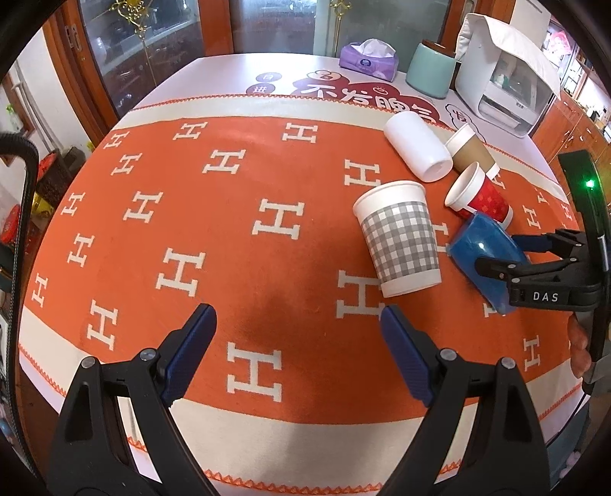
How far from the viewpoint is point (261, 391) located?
0.188 m

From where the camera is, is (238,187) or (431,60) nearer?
(238,187)

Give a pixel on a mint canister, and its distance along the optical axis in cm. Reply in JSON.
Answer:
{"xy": [430, 69], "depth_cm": 44.7}

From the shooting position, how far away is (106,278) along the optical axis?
22.8cm

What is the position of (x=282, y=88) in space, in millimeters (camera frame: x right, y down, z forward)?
(-41, -354, 458)

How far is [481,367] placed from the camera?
62 mm

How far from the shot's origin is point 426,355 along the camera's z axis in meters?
0.076

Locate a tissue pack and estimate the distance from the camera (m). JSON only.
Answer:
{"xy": [369, 61], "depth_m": 0.496}

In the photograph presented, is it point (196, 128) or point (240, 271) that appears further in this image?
point (196, 128)

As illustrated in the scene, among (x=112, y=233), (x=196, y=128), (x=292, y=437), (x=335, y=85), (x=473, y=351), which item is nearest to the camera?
(x=292, y=437)

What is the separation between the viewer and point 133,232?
0.858 ft

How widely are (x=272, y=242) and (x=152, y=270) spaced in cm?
15.0

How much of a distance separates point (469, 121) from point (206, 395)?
82.0 centimetres

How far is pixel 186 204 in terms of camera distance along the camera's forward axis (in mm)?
286

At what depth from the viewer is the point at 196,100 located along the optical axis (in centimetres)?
42.7

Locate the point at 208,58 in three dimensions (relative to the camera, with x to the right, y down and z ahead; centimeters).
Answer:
(-33.2, -66.7, 61.1)

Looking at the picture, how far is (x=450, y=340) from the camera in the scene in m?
0.214

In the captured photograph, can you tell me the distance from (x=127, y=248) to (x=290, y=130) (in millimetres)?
314

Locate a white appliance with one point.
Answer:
(504, 76)

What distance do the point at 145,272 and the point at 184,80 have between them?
1.956 ft
